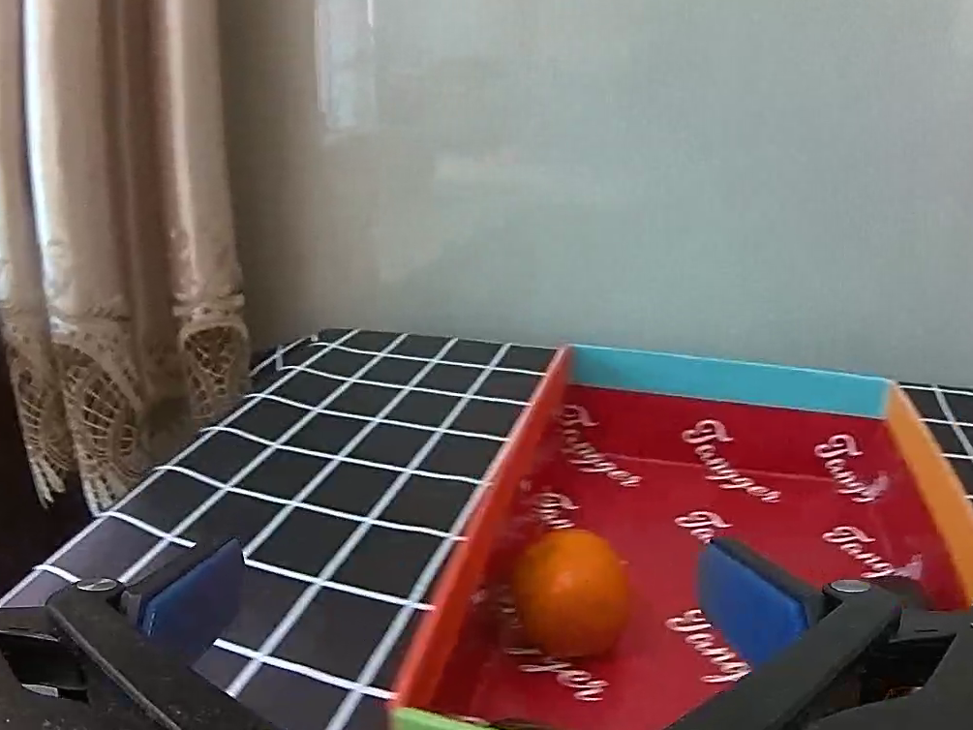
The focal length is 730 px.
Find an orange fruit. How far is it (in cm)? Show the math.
Location: (567, 580)
Edges: (515, 604), (627, 582)
Apparent size = √((627 − 515)² + (604 − 582)²) = 114 px
Real size ≈ 3.6 cm
Distance = focal length × real size ÷ apparent size = 730 × 3.6 ÷ 114 = 23.1 cm
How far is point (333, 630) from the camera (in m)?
0.248
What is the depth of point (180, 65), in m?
0.486
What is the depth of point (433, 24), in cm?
50.8
